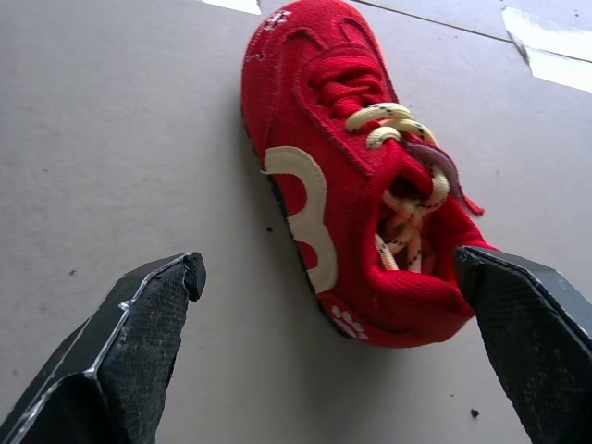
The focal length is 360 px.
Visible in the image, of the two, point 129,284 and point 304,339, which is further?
point 304,339

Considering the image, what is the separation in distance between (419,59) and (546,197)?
0.10m

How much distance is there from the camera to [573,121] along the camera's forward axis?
0.722 feet

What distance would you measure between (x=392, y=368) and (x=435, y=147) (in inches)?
3.44

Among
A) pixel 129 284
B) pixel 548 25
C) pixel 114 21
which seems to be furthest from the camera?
pixel 548 25

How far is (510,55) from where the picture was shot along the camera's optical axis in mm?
226

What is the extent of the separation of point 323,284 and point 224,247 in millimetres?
44

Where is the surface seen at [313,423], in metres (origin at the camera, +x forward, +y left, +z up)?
(0.133, -0.007, -0.074)

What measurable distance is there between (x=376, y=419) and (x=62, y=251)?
135 millimetres

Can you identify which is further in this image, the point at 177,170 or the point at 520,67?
the point at 520,67

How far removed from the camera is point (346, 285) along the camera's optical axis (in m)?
0.12

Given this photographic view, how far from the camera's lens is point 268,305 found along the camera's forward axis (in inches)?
5.63

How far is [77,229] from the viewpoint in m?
0.14

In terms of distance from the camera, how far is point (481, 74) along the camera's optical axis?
0.692 ft

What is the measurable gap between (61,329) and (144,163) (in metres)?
0.07

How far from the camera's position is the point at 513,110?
208 mm

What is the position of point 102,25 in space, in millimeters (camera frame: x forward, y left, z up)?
(165, 88, 93)

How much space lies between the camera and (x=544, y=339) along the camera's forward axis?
67mm

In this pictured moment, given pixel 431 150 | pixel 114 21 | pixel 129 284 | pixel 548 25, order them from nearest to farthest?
pixel 129 284, pixel 431 150, pixel 114 21, pixel 548 25

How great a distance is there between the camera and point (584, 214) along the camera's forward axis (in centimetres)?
19.5

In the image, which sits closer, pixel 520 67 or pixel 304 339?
pixel 304 339

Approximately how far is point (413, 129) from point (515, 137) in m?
0.12

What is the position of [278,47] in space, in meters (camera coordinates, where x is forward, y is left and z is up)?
(0.143, 0.006, 0.071)
